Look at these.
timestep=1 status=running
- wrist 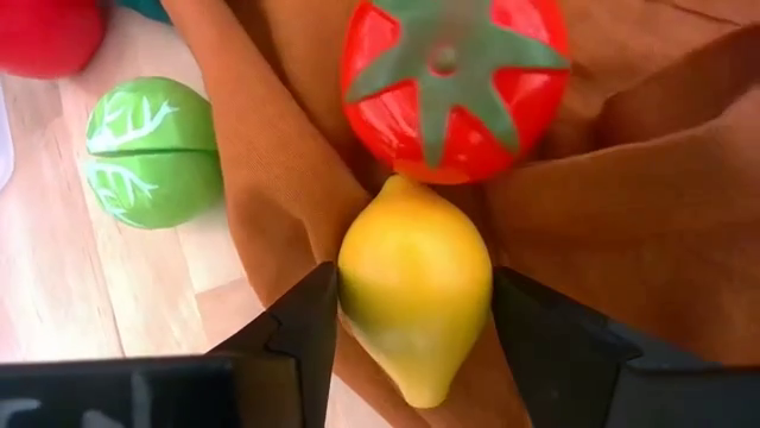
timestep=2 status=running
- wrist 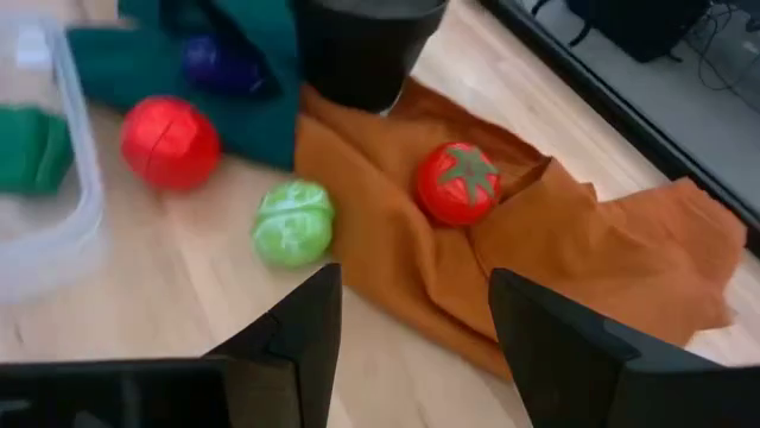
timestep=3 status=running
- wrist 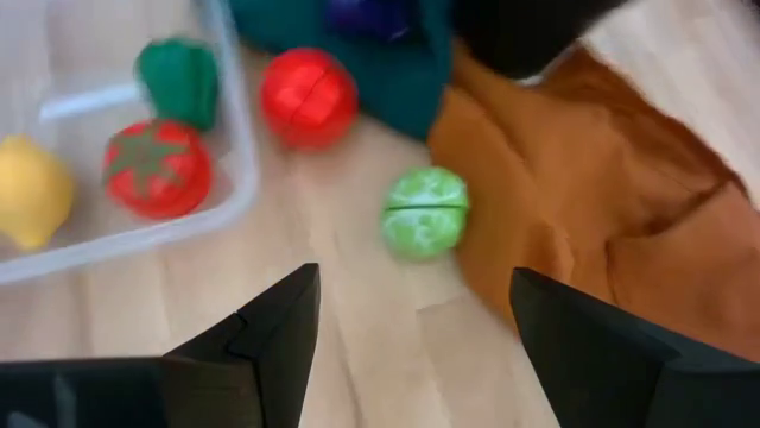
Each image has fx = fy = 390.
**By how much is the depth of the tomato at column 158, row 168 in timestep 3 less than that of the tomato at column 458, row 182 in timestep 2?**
4.3 cm.

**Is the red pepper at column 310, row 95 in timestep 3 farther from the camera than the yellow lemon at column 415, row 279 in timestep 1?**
Yes.

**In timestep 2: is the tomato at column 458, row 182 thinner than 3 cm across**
No.

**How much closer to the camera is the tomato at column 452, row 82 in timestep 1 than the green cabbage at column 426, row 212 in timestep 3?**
13.0 cm.

